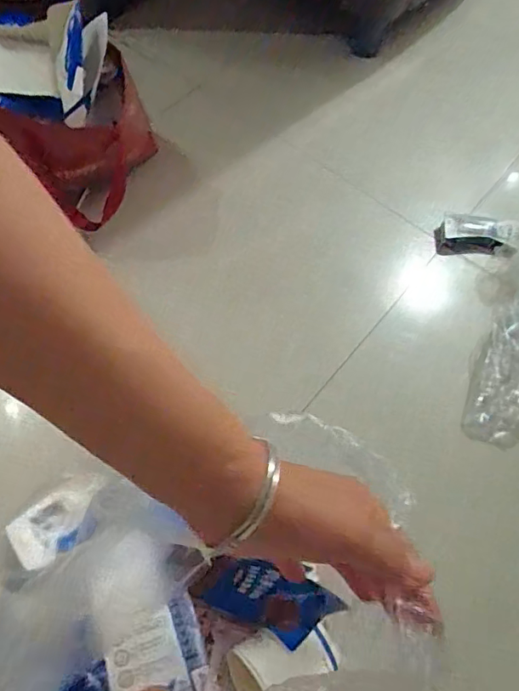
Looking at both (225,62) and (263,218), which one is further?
(225,62)

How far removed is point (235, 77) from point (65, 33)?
1.785ft

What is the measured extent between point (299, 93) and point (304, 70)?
50 mm

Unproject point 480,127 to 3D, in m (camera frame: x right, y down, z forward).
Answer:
(0.650, -0.640, 1.551)

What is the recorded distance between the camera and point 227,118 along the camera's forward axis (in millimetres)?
1232

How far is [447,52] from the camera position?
52.07 inches

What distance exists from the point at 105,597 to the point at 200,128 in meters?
1.13

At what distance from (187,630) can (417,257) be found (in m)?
0.75

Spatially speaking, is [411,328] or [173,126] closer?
[411,328]

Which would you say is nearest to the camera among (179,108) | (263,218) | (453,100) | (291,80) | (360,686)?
(360,686)

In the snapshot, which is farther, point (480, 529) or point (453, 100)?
point (453, 100)

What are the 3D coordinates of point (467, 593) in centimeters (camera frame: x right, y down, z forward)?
(28.1, 33.6, 68.3)

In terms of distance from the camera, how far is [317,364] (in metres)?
0.85

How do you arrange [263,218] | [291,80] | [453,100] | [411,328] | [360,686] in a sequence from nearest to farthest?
1. [360,686]
2. [411,328]
3. [263,218]
4. [291,80]
5. [453,100]

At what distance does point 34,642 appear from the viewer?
0.41m

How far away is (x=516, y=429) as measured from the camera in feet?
2.56

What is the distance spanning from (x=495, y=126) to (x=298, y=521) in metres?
1.60

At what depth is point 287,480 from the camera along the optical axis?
0.784 feet

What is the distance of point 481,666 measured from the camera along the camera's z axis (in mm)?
638

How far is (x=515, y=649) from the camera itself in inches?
24.98

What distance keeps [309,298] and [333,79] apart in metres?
0.54

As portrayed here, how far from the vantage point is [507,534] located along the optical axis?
702 mm

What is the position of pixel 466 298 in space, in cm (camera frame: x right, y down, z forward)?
(35.2, -7.9, 88.2)
